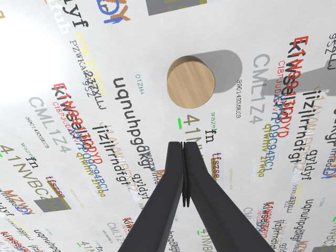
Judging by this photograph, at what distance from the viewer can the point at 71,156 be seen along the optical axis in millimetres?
241

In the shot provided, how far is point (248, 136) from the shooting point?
0.225 m

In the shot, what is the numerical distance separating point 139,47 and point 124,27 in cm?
2.1

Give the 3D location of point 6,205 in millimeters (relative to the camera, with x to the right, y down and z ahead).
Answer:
(-283, 140, 297)

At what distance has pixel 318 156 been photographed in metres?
0.242

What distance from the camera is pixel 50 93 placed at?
19.4 cm

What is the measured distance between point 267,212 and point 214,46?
1.007 ft

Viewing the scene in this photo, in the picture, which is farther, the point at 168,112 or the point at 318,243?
the point at 318,243

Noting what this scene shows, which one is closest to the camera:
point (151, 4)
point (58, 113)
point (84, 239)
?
point (151, 4)

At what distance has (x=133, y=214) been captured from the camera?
0.311 metres

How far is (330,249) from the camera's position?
37.7 cm

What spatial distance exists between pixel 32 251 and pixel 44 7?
1.603 ft

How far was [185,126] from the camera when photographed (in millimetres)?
217

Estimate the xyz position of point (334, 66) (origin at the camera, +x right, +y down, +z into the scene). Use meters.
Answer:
(0.178, -0.063, 0.180)

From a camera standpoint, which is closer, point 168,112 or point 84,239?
point 168,112

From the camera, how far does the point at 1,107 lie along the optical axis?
0.666 ft

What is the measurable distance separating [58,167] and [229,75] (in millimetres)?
268

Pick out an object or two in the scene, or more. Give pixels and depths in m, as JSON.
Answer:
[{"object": "cylinder", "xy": [190, 82], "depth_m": 0.153}]
